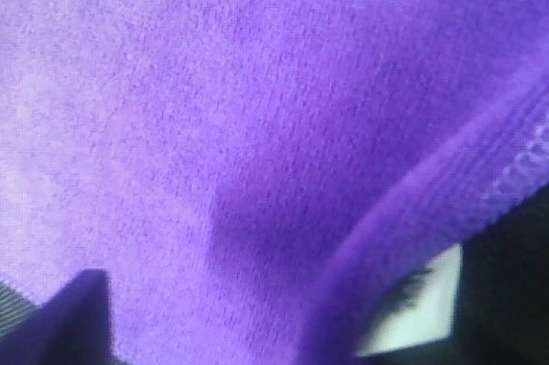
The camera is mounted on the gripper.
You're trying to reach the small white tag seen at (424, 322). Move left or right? Right, I think.
